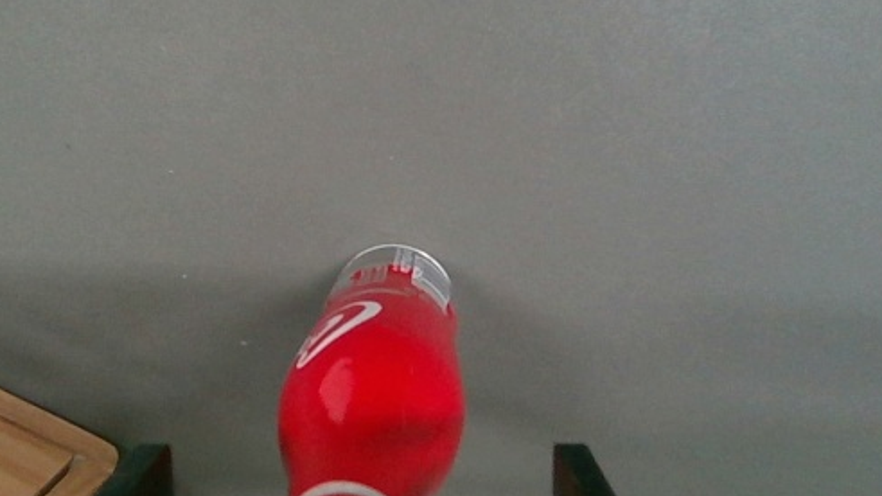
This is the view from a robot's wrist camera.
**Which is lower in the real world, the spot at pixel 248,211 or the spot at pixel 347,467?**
the spot at pixel 248,211

